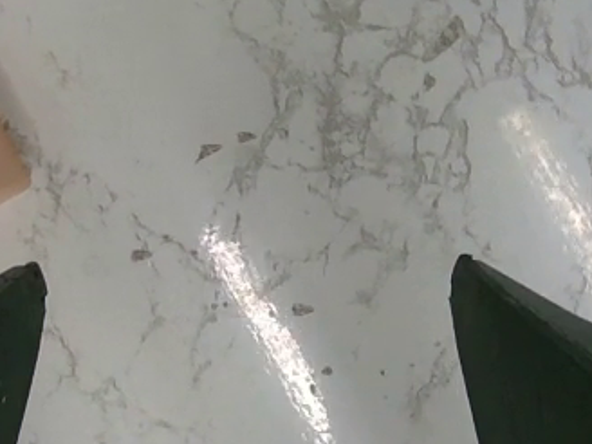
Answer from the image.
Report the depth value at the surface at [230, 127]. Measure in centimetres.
The surface at [230, 127] sits about 34.8cm away.
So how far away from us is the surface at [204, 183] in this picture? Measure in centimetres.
It's about 35.1cm away.
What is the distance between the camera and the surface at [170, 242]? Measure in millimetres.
The camera is 355mm from the surface at [170, 242].
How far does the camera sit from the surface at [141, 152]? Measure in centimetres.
Close to 35.0cm.
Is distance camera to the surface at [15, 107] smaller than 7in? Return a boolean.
False
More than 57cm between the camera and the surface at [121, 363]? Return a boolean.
False
